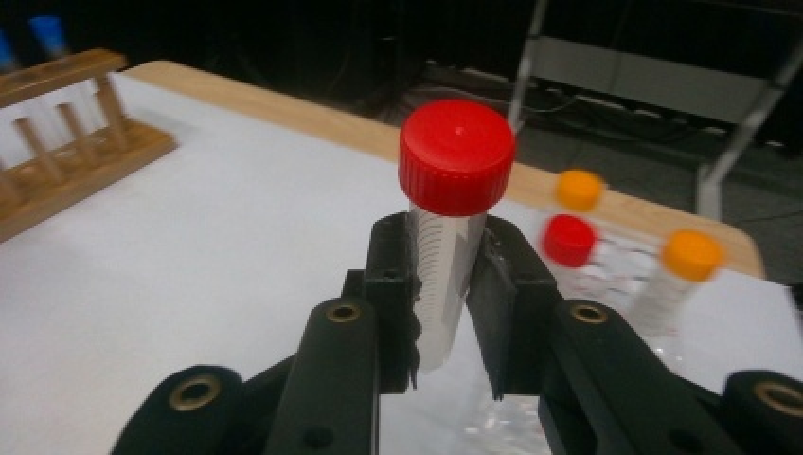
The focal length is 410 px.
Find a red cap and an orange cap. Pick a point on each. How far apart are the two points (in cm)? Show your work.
Red cap: at (459, 143), depth ≈ 6.0 cm
Orange cap: at (578, 192), depth ≈ 19.0 cm
Gap across the image ≈ 7.4 cm
Depth gap = 19.0 - 6.0 = 13.0 cm
Straight-line distance = sqrt(gap across the image^2 + depth gap^2) = sqrt(7.4^2 + 13.0^2) = 15.0 cm
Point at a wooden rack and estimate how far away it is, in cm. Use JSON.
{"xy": [48, 182], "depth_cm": 33.9}
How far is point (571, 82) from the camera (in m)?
1.56
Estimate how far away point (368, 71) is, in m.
1.60
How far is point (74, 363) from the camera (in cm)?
24.1
